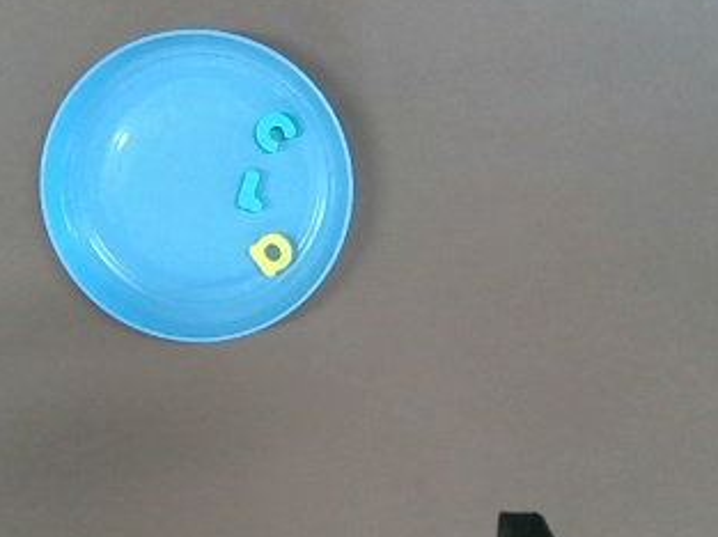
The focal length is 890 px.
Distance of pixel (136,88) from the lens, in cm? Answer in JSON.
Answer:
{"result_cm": 54.8}
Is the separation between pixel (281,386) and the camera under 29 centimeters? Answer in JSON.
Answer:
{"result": false}
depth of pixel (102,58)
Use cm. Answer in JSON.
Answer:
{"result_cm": 55.3}
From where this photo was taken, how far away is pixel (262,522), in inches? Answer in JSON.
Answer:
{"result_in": 24.4}
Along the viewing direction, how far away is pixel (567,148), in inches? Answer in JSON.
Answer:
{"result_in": 22.7}
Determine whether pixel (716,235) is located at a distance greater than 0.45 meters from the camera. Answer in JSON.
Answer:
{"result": true}
